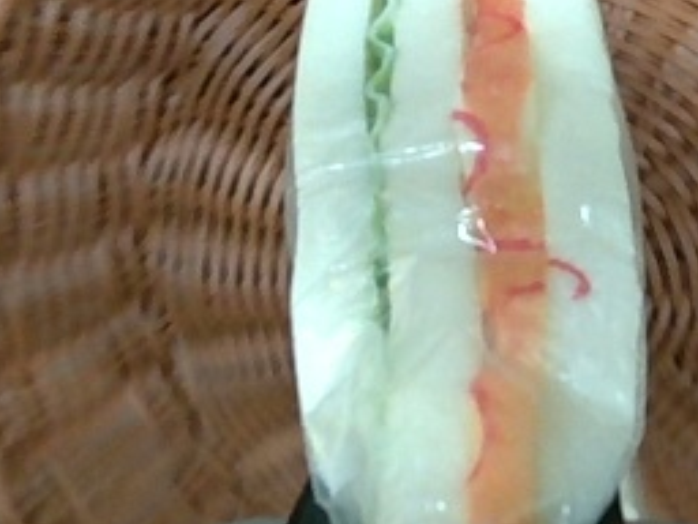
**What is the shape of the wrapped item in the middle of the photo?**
long, with gently curved sides

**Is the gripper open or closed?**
The gripper looks open, with its dark tips apart on either side of the sandwich's lower end.

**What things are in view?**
a wrapped sandwich, brown wicker weave, dark gripper tips

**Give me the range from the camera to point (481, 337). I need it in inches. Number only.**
5.4

